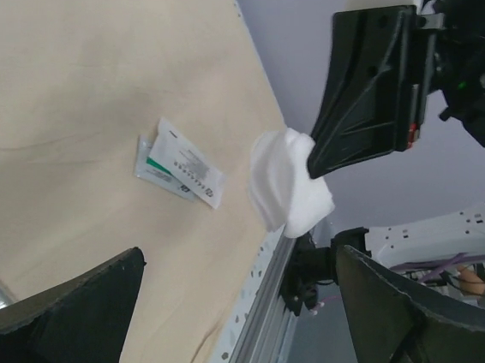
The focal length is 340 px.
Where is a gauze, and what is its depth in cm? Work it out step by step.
Pixel: (289, 182)
Endpoints: (269, 132), (304, 234)
Size in the image = √((304 - 269)² + (234 - 132)²) = 108 px
True size ≈ 7.2 cm
Depth = focal length · true size / size in the image = 340 · 7.2 / 108 = 22.7 cm
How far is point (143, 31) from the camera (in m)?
0.40
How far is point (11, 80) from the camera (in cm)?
25.0
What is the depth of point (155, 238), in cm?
34.6
